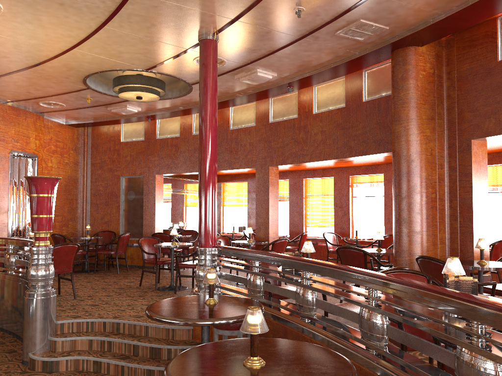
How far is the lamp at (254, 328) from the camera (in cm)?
194.6
